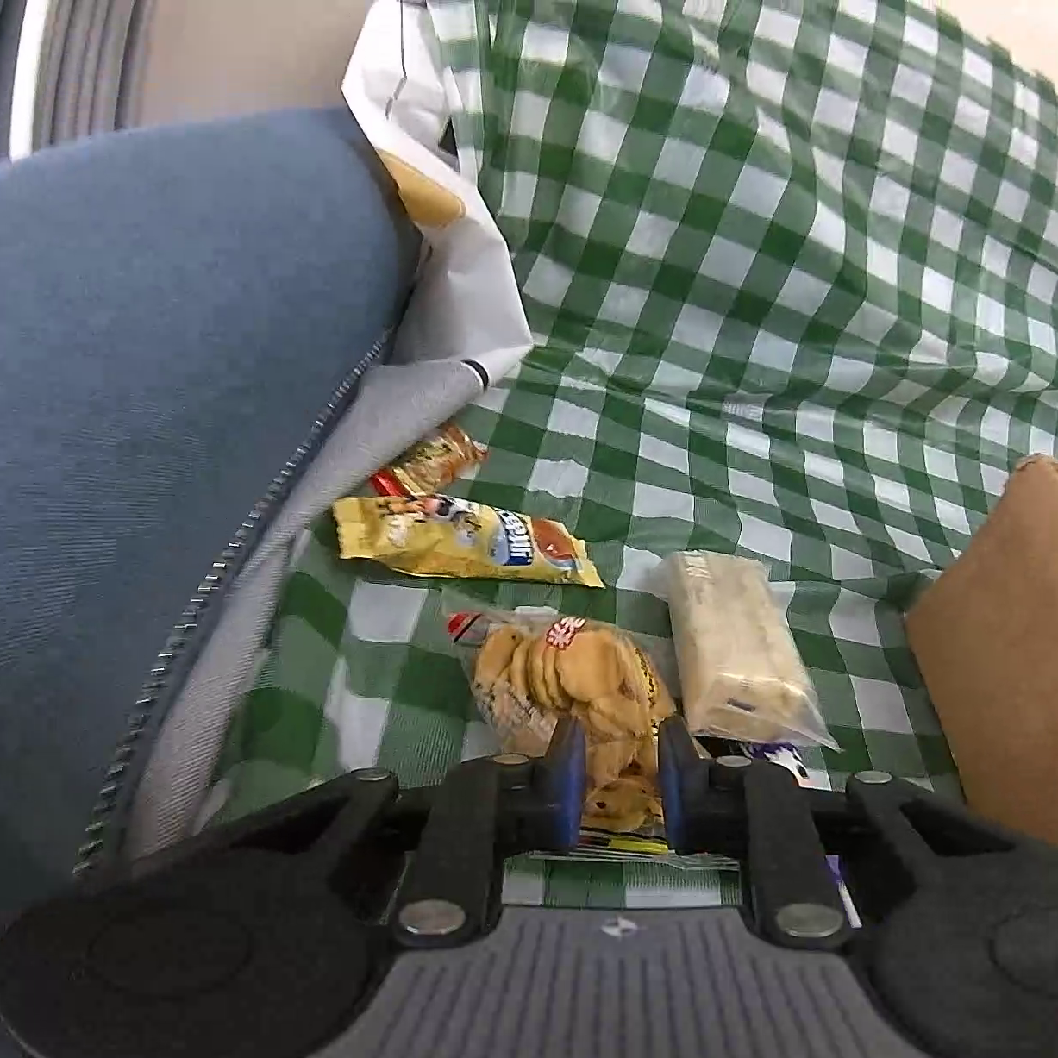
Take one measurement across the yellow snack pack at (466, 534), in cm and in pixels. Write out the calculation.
Physical span ~ 3.2 cm
Endpoints: (464, 578), (469, 501)
Span in the image = sqrt((469 - 464)**2 + (578 - 501)**2) = 77 px
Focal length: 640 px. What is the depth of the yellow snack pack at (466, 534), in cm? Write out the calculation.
Distance = focal length * physical span / span in the image = 640 * 3.2 / 77 = 26.6 cm
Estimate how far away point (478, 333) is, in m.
0.32
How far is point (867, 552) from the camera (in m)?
0.39
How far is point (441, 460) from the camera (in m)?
0.31
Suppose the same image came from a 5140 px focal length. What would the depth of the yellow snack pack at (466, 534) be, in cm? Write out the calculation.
Distance = focal length * physical span / span in the image = 5140 * 3.2 / 77 = 213.6 cm
